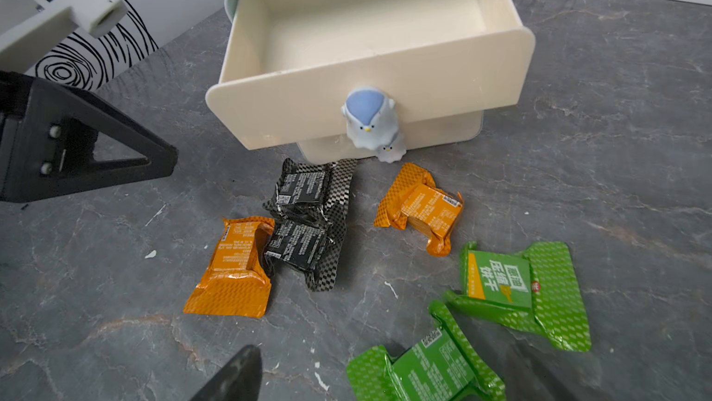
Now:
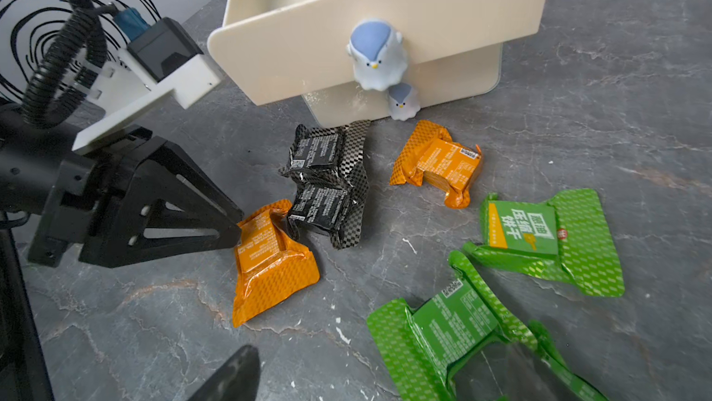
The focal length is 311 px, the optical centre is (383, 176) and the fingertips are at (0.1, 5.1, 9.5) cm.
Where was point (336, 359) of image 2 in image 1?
out of view
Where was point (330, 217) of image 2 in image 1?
[306, 256]
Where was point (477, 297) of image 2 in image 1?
[455, 348]
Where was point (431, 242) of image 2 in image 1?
[413, 287]
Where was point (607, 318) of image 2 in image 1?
[575, 372]
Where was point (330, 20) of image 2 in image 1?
[326, 85]
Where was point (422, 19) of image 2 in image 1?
[414, 88]
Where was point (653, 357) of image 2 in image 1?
out of view
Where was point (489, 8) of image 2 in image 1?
[476, 83]
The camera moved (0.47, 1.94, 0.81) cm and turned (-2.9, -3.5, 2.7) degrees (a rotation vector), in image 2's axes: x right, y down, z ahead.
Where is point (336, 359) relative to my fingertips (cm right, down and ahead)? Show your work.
Match in image 1: out of view, so can't triangulate
Estimated depth ≈ 20.6 cm
Right of the camera ≈ -3.1 cm
Down from the camera ≈ 11.3 cm
Offset = (right, down, depth) − fingertips = (-3.1, 11.3, 20.6) − (0.1, 5.1, 9.5) = (-3.2, 6.2, 11.1) cm
Is that point where the fingertips would close? no
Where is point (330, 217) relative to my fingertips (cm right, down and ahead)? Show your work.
Match in image 1: (306, 256)
Lens distortion: small, but non-square pixels can throw off triangulation
Estimated depth ≈ 24.1 cm
Right of the camera ≈ -4.1 cm
Down from the camera ≈ 3.0 cm
Offset = (right, down, depth) − fingertips = (-4.1, 3.0, 24.1) − (0.1, 5.1, 9.5) = (-4.2, -2.1, 14.6) cm
Is that point where the fingertips would close? no
